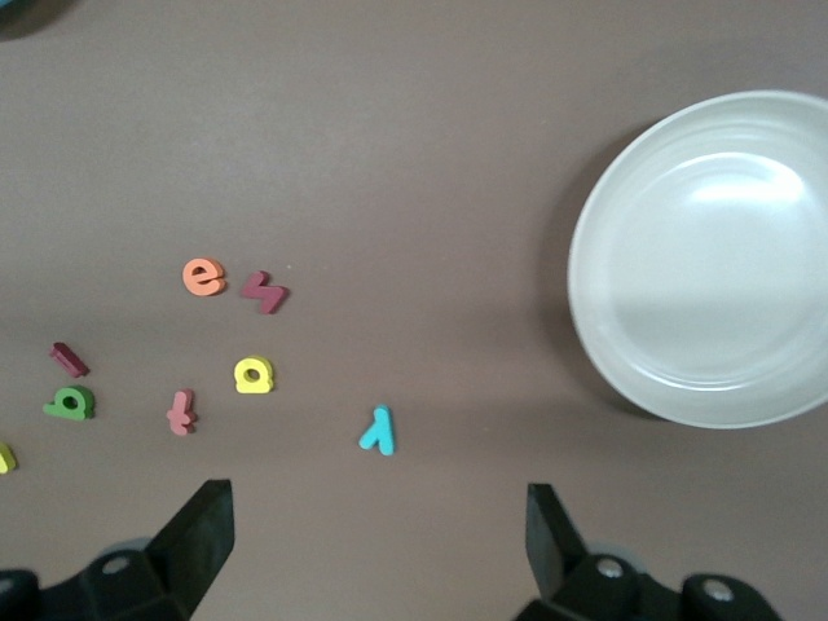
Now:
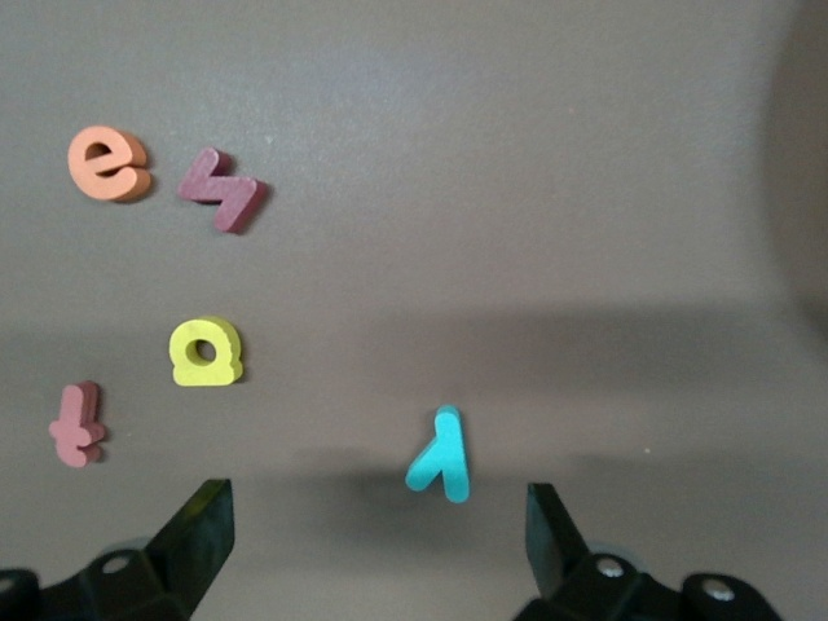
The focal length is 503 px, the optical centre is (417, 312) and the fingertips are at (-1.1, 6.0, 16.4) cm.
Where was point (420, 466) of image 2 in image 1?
[366, 436]
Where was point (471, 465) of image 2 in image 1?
[395, 435]
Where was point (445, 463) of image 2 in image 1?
[380, 435]
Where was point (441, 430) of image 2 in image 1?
[378, 417]
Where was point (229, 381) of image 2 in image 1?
[266, 390]
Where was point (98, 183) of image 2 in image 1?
[198, 287]
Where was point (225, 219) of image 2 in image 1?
[266, 307]
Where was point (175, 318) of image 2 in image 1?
[237, 357]
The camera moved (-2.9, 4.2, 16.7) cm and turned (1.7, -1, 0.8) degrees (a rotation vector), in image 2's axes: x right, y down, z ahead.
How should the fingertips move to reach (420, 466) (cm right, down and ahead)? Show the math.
Match in image 1: (366, 436)
Lens distortion: small
Corrected for the turn = (366, 436) rotated by (-1.7, 1, -0.8) degrees = (376, 452)
Shift in x = 376 - 420 = -44 px
Pixels from centre = 376 - 417 = -41 px
Depth = (focal length * move right - pixels from centre * move ahead) / shift = (503 * (-2.9) - (-41) * 16.7) / (-44) = (-1458.7 - (-684.7)) / (-44) = -774 / (-44) = 17.6 cm
Right of the camera = (x - centre x) * depth / focal length = (420 - 417) * 17.6 / 503 = 0.1 cm
Down from the camera = (y - centre y) * depth / focal length = (466 - 312) * 17.6 / 503 = 5.4 cm
Offset = (right, down, depth) - fingertips = (0.1, 5.4, 17.6) - (-1.1, 6.0, 16.4) = (1.2, -0.6, 1.2) cm
Would closing now pinch that exact spot? maybe
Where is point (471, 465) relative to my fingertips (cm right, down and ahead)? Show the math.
Match in image 1: (395, 435)
Lens distortion: small
Corrected for the turn = (395, 435) rotated by (-1.7, 1, -0.8) degrees = (405, 451)
Shift in x = 405 - 471 = -66 px
Pixels from centre = 405 - 417 = -12 px
Depth = (focal length * move right - pixels from centre * move ahead) / shift = (503 * (-2.9) - (-12) * 16.7) / (-66) = (-1458.7 - (-200.4)) / (-66) = -1258.3 / (-66) = 19.1 cm
Right of the camera = (x - centre x) * depth / focal length = (471 - 417) * 19.1 / 503 = 2.1 cm
Down from the camera = (y - centre y) * depth / focal length = (465 - 312) * 19.1 / 503 = 5.8 cm
Offset = (right, down, depth) - fingertips = (2.1, 5.8, 19.1) - (-1.1, 6.0, 16.4) = (3.2, -0.2, 2.7) cm
Would closing now pinch that exact spot? no
